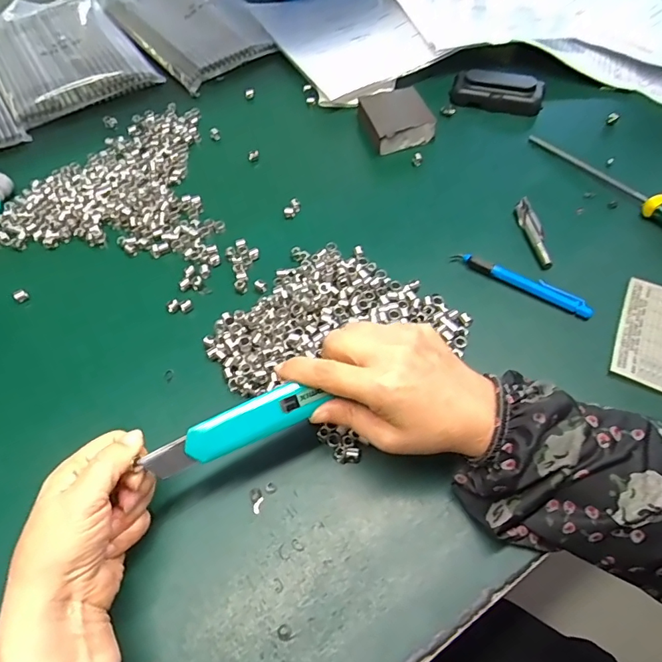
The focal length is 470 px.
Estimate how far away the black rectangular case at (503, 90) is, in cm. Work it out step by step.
Edges: (452, 85), (543, 98)
True size ≈ 10.9 cm
Size in the image = √((543 − 452)² + (98 − 85)²) = 92 px
Depth = focal length × true size / size in the image = 470 × 10.9 / 92 = 55.7 cm
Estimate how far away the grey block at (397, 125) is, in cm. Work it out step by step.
Edges: (363, 129), (430, 110)
True size ≈ 8.1 cm
Size in the image = √((430 − 363)² + (129 − 110)²) = 70 px
Depth = focal length × true size / size in the image = 470 × 8.1 / 70 = 54.4 cm
